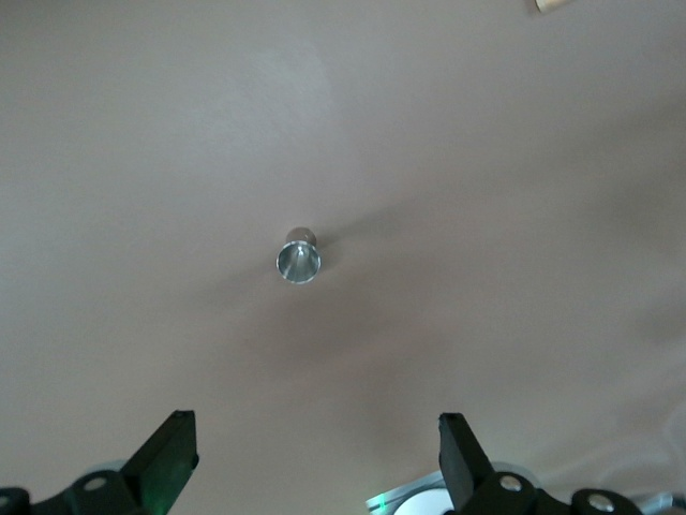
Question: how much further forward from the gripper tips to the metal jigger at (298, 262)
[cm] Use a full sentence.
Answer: The fingertips would draw level with the metal jigger at (298, 262) after a forward move of 30.6 cm.

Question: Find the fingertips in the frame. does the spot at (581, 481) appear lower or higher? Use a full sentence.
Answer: In the frame, the spot at (581, 481) appears lower than the fingertips.

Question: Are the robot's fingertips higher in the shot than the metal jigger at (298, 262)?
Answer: No.

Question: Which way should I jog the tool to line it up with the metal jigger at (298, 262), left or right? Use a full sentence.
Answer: The metal jigger at (298, 262) is positioned to the gripper's left.

